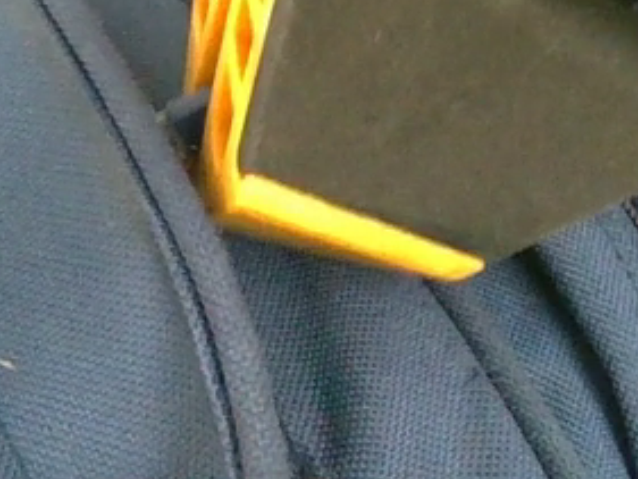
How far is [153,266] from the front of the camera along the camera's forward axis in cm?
10.5

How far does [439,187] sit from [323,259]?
2.7 centimetres

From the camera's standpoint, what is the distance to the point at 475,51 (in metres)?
0.09

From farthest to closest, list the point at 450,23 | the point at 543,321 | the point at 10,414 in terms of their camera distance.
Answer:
the point at 543,321 → the point at 10,414 → the point at 450,23

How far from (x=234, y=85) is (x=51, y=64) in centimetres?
3.1

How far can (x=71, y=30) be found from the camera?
0.12 metres

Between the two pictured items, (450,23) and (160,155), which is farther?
(160,155)

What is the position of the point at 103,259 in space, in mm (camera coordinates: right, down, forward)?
(-26, 2, 106)

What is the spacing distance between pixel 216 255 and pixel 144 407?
0.063 feet

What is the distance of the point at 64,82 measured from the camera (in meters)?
0.11

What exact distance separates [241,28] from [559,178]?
1.57 inches

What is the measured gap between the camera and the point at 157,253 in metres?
0.10

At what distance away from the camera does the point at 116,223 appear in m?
0.11

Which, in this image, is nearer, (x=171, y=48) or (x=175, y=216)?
(x=175, y=216)

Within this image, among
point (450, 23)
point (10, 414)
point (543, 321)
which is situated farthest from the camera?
point (543, 321)

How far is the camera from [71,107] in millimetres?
113

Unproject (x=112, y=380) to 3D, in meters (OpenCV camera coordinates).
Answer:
(-0.024, 0.016, 0.102)

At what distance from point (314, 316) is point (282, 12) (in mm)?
50

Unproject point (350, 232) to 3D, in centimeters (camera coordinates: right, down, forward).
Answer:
(0.4, -0.1, 10.6)

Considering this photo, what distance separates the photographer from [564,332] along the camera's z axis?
13.5 cm

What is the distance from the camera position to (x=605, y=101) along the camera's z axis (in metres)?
0.09

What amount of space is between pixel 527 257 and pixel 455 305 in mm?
17

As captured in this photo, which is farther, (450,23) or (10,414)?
(10,414)
